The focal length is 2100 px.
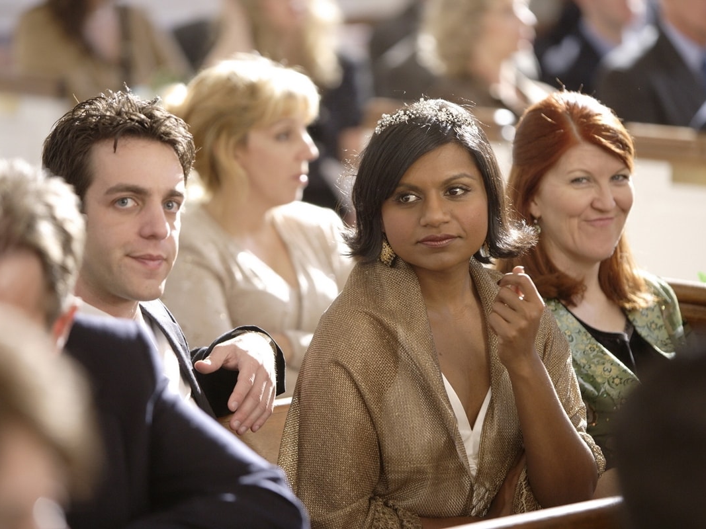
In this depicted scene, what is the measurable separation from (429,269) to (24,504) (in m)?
2.72

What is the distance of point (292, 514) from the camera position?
294cm

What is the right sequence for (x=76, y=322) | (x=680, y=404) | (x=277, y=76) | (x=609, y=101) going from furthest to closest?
(x=609, y=101) > (x=277, y=76) > (x=76, y=322) > (x=680, y=404)

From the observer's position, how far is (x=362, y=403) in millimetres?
4145

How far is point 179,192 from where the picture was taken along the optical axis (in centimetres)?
433

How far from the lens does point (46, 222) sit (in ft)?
8.19

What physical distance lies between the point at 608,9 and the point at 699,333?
8268mm

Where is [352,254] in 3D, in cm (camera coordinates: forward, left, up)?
(450, 0, 2)

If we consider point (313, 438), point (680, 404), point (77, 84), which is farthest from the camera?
point (77, 84)

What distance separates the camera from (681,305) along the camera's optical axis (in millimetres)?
6165

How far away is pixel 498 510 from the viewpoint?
4.24 meters

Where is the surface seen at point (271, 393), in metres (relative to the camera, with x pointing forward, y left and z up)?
(4.18, 0.16, -0.26)

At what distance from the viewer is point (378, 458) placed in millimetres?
4191

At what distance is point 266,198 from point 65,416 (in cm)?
521

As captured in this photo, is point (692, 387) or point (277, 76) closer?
point (692, 387)

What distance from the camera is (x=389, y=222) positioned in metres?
4.38

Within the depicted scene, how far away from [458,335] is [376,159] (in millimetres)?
421

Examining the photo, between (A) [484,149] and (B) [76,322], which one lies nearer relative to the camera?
(B) [76,322]

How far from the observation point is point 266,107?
22.8 ft

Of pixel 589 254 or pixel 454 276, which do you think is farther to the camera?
pixel 589 254

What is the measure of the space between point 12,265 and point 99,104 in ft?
5.88

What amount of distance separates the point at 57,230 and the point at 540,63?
12.5 metres

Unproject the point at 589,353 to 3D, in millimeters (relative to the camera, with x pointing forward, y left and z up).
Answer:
(5203, -586, -221)
